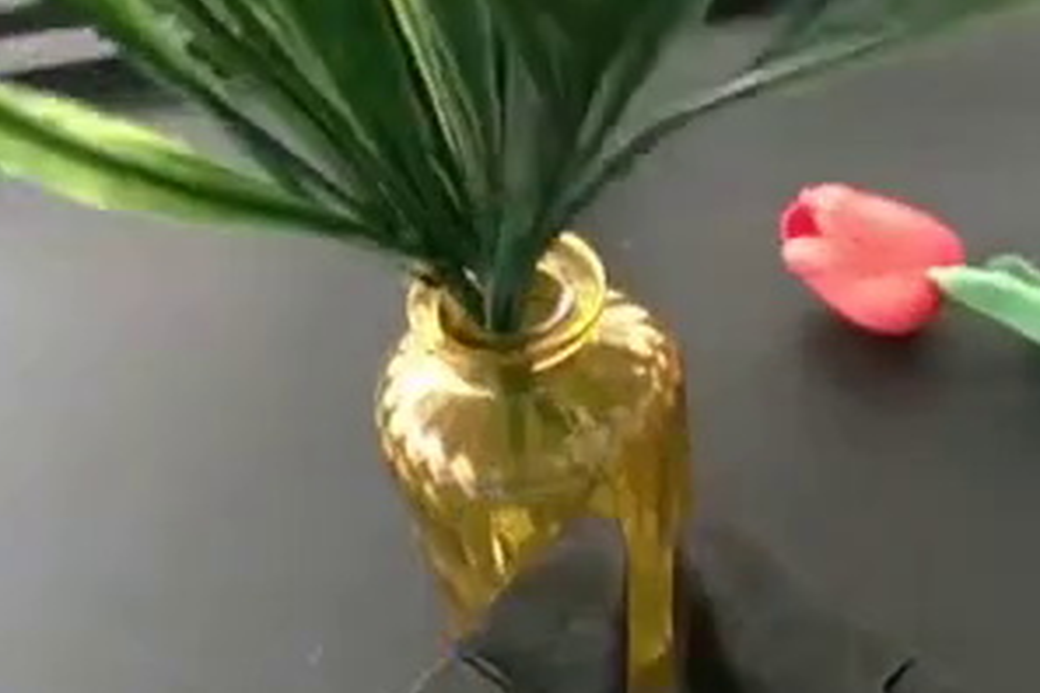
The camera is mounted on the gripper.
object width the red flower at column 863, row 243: 4.2 cm.
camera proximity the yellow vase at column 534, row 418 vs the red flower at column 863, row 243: The yellow vase.
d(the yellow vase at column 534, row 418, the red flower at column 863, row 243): 13.0 cm.
